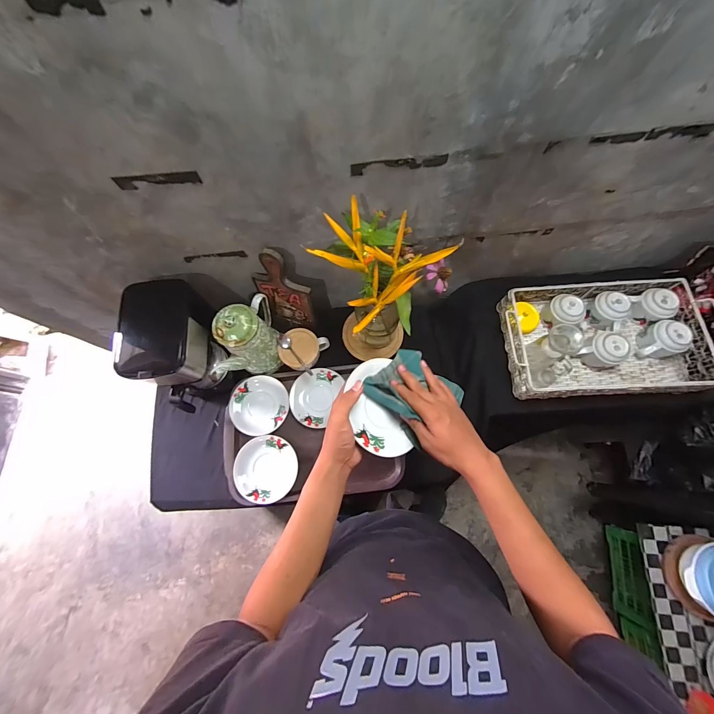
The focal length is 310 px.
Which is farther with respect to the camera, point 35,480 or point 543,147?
point 35,480

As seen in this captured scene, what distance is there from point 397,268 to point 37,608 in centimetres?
168.5

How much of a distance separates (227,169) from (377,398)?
39.4 centimetres

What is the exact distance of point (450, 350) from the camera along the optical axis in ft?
2.69

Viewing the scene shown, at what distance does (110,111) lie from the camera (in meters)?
0.34

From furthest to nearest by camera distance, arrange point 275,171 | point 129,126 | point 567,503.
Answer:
point 567,503, point 275,171, point 129,126

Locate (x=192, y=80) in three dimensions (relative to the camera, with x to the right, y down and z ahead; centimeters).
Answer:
(-17.6, -29.5, 32.6)

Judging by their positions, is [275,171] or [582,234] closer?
[275,171]

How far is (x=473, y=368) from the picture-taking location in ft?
2.50

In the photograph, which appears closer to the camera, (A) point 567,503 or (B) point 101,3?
(B) point 101,3

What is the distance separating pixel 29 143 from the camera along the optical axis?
359 mm

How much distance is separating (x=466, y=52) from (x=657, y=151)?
0.37 metres

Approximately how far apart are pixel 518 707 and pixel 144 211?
0.68m

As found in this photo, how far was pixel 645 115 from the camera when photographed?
0.42 m

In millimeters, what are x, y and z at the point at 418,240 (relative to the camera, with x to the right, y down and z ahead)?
(125, -237, 620)

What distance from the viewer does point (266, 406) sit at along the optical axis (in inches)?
29.69

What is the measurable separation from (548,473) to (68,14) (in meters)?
1.65

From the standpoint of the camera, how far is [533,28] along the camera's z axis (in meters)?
0.32

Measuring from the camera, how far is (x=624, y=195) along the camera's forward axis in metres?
0.56

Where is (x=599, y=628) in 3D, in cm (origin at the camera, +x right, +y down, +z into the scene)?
(25.7, 28.7, 32.3)

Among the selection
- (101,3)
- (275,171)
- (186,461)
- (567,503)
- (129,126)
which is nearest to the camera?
(101,3)

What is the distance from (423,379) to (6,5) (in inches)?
22.29

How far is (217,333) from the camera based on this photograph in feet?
2.05
